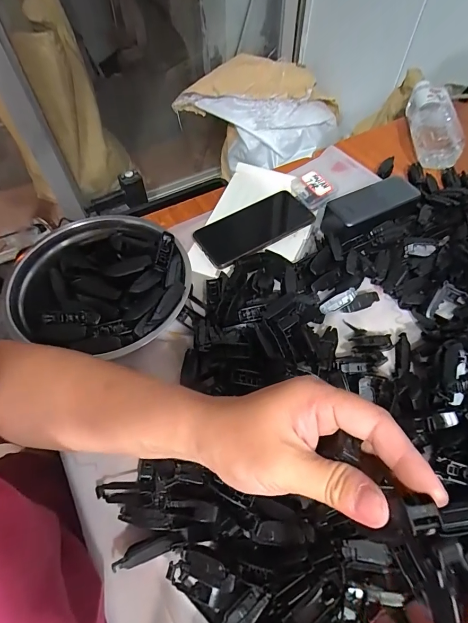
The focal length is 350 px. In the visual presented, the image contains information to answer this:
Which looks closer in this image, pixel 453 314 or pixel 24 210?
pixel 453 314

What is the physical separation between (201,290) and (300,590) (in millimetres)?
318

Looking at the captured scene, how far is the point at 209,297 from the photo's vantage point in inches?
17.12

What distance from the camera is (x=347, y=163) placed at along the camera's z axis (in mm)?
572

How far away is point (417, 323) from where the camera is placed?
429 millimetres

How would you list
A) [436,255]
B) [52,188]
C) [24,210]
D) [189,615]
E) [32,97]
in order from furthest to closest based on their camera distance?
1. [24,210]
2. [52,188]
3. [32,97]
4. [436,255]
5. [189,615]

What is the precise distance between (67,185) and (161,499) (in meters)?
1.195

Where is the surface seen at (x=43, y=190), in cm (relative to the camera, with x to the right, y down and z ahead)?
(-70.2, -44.6, 128.5)

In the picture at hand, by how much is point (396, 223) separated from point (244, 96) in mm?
752

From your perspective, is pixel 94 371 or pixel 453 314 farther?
pixel 453 314

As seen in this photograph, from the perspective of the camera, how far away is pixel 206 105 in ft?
3.419

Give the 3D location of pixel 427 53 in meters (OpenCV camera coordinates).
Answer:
(0.489, -0.653, 0.883)

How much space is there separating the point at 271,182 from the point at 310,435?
1.461 ft

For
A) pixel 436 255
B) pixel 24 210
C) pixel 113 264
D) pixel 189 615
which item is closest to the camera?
pixel 189 615

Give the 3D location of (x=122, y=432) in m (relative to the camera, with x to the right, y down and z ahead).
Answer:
(-0.073, 0.079, 0.229)

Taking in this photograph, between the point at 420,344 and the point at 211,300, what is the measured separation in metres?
0.251

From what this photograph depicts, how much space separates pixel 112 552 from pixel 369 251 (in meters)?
0.442

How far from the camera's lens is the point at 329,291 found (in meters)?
0.454

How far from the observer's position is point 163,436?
0.713 ft

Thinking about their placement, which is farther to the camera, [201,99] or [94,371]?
[201,99]

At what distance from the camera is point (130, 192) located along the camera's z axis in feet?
3.882

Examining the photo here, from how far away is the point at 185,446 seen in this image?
0.685ft

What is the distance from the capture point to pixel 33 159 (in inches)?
44.97
